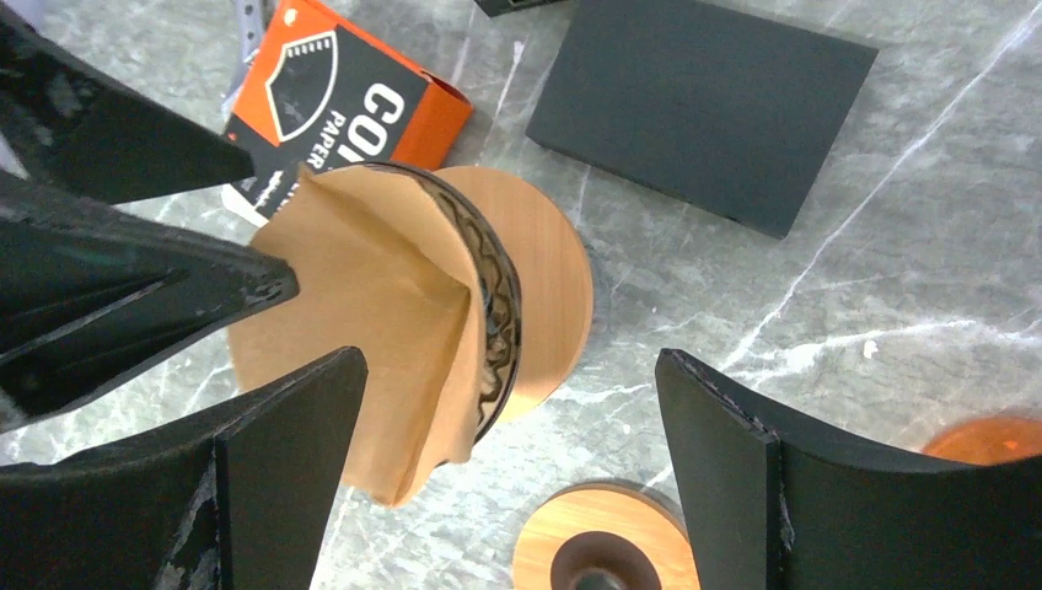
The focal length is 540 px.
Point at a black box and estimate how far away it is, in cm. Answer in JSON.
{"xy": [699, 95], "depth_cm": 28.6}
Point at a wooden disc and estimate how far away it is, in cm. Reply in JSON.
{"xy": [533, 228], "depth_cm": 23.4}
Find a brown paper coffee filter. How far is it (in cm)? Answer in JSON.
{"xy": [366, 240], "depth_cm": 20.1}
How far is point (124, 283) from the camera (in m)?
0.15
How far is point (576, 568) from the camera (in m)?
0.32
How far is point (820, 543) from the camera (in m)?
0.07
